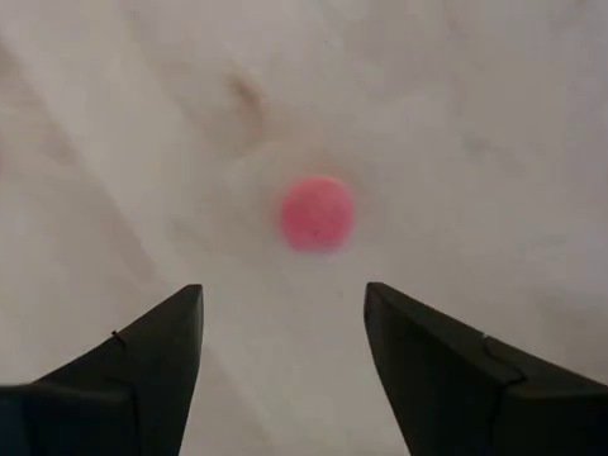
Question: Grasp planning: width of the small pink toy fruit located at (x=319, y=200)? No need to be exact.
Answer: 3 centimeters

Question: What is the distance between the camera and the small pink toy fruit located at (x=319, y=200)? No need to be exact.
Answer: 18 centimeters

